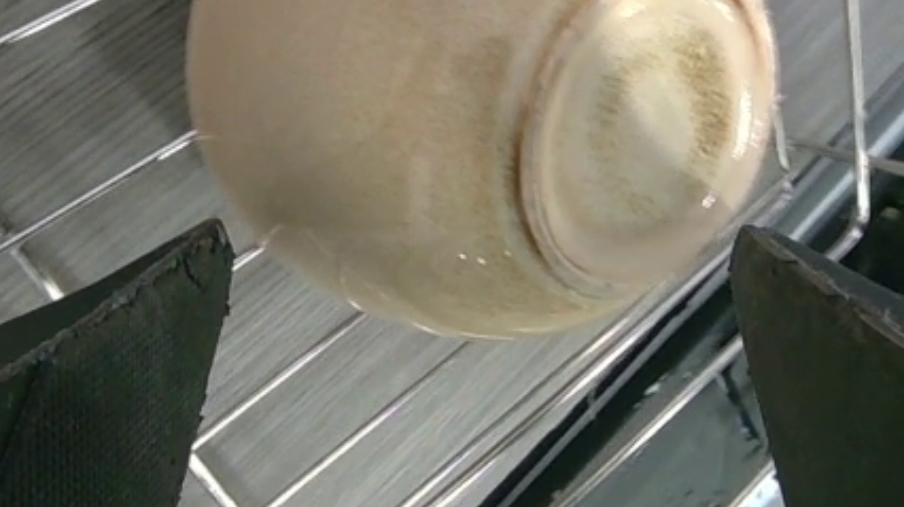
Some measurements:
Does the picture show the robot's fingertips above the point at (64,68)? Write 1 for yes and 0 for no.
0
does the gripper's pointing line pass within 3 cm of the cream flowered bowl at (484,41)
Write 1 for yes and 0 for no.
0
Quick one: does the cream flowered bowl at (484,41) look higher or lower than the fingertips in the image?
higher
